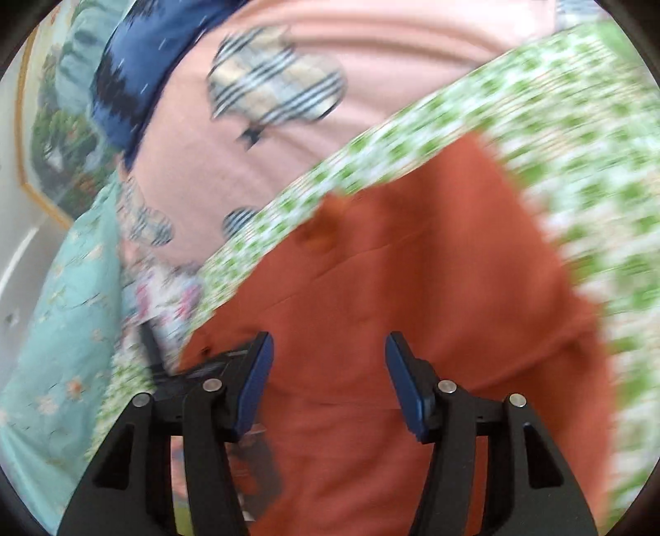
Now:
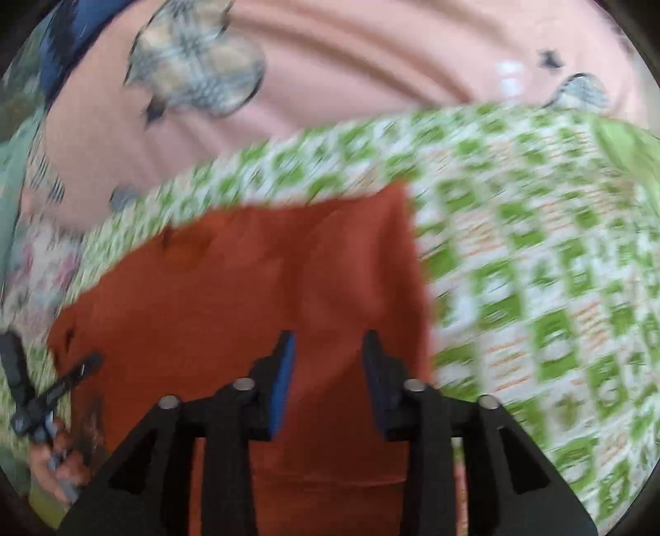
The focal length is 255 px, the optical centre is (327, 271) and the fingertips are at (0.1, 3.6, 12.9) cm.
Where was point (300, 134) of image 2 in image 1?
[394, 115]
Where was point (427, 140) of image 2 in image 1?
[489, 91]
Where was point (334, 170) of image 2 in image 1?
[434, 134]
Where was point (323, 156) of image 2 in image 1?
[420, 126]
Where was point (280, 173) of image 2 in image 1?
[389, 149]
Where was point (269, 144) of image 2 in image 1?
[370, 130]
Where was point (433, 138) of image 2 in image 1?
[492, 89]
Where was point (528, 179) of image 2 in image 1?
[572, 94]
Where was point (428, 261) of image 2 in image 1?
[522, 173]
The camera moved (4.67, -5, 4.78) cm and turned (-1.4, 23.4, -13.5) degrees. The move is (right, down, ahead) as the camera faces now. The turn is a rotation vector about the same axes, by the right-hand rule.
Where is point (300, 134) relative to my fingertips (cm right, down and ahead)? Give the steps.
In image 1: (394, 115)
Lens distortion: too large to triangulate
Depth ≈ 26.6 cm
Right of the camera ≈ -3.1 cm
Down from the camera ≈ -16.2 cm
Offset = (right, down, depth) - fingertips = (-3.1, -16.2, 26.6) - (0.1, 3.6, 12.9) = (-3.2, -19.8, 13.7) cm
Would closing now pinch that exact spot? no
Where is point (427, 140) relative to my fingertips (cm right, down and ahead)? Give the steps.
In image 1: (489, 91)
Lens distortion: too large to triangulate
Depth ≈ 22.5 cm
Right of the camera ≈ 10.5 cm
Down from the camera ≈ -13.7 cm
Offset = (right, down, depth) - fingertips = (10.5, -13.7, 22.5) - (0.1, 3.6, 12.9) = (10.4, -17.3, 9.6) cm
Would closing now pinch that exact spot? no
